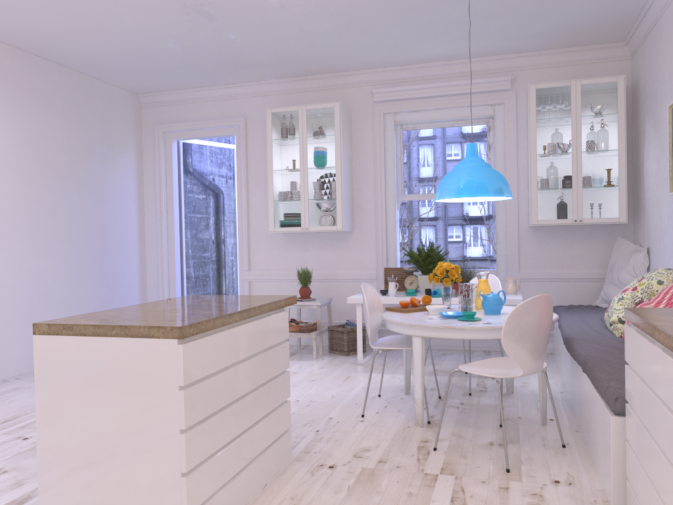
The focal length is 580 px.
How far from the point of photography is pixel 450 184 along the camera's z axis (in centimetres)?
406

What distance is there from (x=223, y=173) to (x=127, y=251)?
5.49ft

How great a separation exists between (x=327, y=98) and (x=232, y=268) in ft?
8.79

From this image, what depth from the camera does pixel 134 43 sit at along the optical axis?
519 centimetres

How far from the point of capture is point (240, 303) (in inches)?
111

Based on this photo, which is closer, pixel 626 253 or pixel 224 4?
pixel 224 4

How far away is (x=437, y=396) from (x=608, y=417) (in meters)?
1.81

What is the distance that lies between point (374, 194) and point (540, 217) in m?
1.73

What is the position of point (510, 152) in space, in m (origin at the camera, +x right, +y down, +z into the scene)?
(1.74, -1.00, 5.80)

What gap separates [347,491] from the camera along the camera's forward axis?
264 centimetres

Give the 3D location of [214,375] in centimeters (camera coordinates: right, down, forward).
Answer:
(-48, 49, 231)

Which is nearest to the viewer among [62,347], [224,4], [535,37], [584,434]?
[62,347]

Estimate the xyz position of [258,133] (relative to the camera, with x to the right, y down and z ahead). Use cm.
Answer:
(-88, -135, 657)

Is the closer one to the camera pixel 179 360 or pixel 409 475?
pixel 179 360

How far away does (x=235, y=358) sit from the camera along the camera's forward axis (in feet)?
8.08

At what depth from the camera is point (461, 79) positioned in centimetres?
593

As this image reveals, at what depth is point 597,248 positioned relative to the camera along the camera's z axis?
5.60 meters

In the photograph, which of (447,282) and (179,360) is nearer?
(179,360)

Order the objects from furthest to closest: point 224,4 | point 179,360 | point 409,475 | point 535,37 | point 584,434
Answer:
1. point 535,37
2. point 224,4
3. point 584,434
4. point 409,475
5. point 179,360

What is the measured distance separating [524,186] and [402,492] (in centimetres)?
394

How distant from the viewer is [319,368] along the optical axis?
5.21m

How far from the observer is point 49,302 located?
5.56 m

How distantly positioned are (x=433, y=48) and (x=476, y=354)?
2958 mm
